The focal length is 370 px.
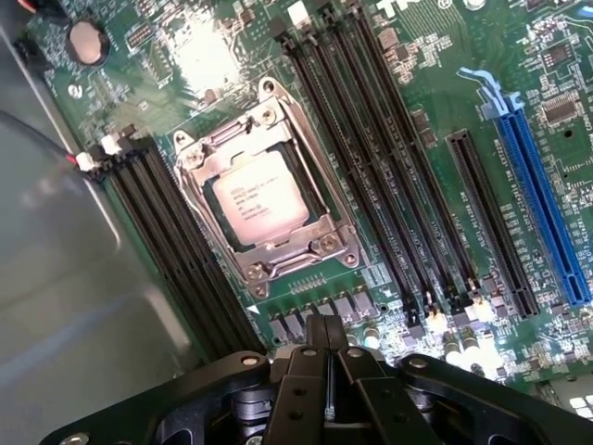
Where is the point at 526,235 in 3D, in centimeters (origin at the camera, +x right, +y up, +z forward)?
(10.6, -0.4, 16.6)

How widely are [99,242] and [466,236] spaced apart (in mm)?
197

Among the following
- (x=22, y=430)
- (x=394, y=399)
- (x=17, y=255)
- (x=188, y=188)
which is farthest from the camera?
(x=188, y=188)

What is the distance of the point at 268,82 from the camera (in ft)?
0.58

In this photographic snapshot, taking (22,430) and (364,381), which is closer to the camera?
(364,381)

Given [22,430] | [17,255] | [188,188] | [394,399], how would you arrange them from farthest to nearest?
[188,188]
[17,255]
[22,430]
[394,399]

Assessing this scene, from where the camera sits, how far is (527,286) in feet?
0.54

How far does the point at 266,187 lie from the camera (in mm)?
184

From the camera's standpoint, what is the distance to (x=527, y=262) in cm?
17.0

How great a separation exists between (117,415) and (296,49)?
0.15 m

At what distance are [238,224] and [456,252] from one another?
0.360 ft

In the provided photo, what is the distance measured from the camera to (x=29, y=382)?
152 mm

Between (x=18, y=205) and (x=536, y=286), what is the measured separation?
0.823 ft

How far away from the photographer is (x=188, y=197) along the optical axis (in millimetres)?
208

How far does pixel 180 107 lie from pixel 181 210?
5.6 centimetres

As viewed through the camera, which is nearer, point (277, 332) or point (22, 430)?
point (22, 430)

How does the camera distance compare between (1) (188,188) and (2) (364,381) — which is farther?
(1) (188,188)

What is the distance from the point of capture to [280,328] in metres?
0.21

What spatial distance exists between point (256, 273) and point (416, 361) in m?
0.11

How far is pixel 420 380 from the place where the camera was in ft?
0.32

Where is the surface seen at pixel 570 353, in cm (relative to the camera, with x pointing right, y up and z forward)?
(13.3, -6.2, 17.5)

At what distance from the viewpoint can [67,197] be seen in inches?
7.83

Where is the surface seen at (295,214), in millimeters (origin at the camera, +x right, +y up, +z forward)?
(0, 6, 185)
